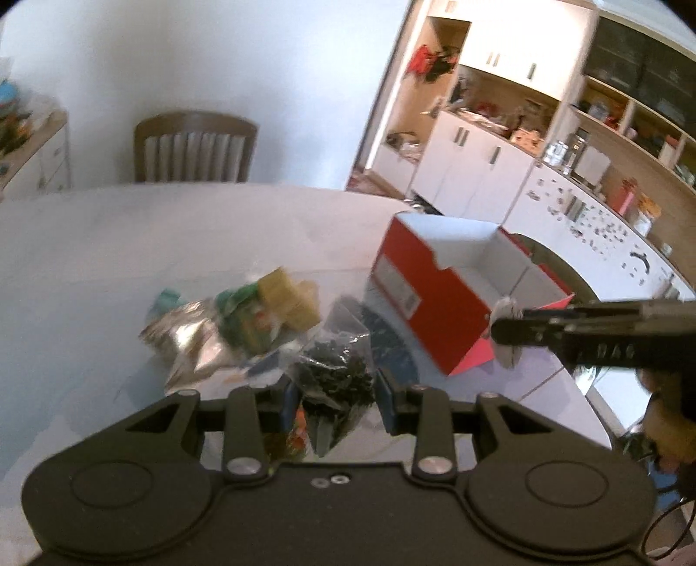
1. Where in the image do you see a cluttered table, and how far from the camera (in cm)? If something is missing from the image, reply null.
(87, 261), 34 centimeters
2. Check whether the point at (400, 193) lies at a greater depth than the point at (466, 145).
yes
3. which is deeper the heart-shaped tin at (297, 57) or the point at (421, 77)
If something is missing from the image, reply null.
null
